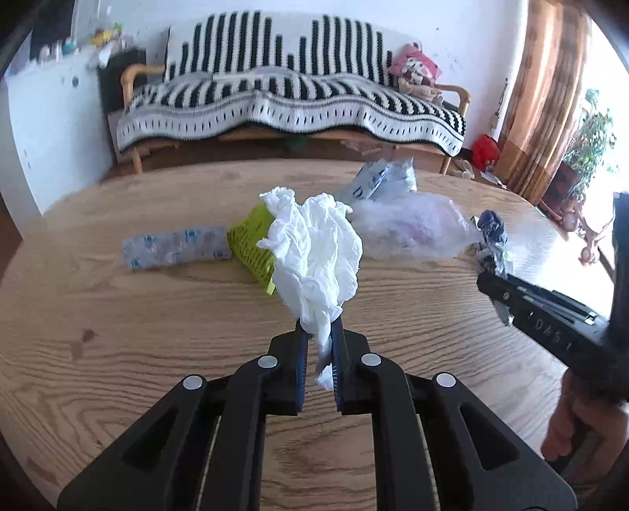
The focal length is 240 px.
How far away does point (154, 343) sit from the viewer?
150 millimetres

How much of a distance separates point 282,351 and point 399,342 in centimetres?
13.1

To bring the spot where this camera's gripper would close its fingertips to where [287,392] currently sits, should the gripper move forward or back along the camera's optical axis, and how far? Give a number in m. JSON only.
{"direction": "back", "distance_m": 0.065}

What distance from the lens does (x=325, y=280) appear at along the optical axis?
0.104 metres

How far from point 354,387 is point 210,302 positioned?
0.504ft

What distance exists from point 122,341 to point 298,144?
4.940ft

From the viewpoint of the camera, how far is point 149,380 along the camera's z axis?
0.425 feet

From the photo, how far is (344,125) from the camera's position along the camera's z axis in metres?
0.887

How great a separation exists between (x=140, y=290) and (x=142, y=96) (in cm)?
103.9

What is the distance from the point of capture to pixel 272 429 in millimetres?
126

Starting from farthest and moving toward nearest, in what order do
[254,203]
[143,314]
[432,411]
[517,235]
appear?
1. [517,235]
2. [254,203]
3. [143,314]
4. [432,411]

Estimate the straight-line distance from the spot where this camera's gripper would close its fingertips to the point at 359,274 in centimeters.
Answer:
10.4

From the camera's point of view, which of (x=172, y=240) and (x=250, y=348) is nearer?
(x=250, y=348)

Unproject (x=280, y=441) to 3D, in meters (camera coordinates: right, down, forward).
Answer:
(-0.023, 0.121, 0.121)

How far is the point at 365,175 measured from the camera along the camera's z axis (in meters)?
0.255

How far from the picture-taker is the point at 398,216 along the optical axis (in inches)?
8.84

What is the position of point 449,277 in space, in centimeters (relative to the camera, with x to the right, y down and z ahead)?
(14.6, 2.5, 23.5)

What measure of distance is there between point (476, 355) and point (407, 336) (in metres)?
0.077

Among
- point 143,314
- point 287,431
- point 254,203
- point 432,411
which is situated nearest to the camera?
point 432,411

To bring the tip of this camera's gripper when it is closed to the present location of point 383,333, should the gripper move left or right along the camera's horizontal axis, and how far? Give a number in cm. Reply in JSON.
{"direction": "right", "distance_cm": 5.5}

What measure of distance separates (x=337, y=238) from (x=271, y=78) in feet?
3.455

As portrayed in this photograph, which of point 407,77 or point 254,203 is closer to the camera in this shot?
point 254,203

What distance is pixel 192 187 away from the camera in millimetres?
290

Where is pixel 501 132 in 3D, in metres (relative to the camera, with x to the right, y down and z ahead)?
(1.872, -1.227, 1.655)

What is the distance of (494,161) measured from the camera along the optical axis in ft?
5.739

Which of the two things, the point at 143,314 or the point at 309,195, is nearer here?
the point at 143,314

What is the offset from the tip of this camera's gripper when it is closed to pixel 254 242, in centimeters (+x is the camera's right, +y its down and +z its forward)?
(-4.7, -4.4, 5.3)
